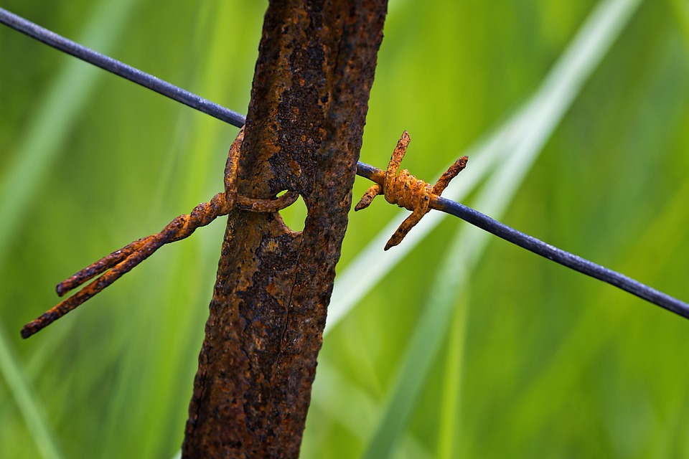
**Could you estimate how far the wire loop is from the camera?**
Roughly 211 mm

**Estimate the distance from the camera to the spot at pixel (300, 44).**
Roughly 211 mm

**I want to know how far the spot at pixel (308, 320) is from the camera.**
Roughly 223 mm

